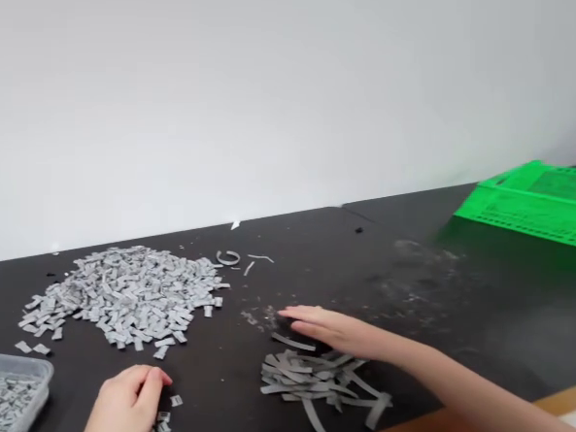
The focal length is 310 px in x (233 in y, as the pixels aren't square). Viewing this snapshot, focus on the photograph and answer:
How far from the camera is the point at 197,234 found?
65.4cm

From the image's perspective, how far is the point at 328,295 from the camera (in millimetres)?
520

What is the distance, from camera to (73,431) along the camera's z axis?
0.736ft

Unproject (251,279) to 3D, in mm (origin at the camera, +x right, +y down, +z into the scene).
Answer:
(-58, 146, 532)

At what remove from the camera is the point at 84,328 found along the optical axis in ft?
1.148

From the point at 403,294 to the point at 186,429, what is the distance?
0.428 meters

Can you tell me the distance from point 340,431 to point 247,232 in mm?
490

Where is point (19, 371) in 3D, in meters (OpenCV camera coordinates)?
(-0.305, 0.239, 0.246)

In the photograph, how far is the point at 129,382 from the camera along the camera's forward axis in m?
0.242

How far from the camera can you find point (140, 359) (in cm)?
32.6

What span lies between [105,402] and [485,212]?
3.092ft

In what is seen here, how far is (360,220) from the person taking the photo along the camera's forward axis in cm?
83.7

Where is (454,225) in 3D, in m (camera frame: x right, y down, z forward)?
(0.367, 0.044, 0.906)

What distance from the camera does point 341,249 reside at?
0.667 metres

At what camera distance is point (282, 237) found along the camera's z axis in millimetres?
699
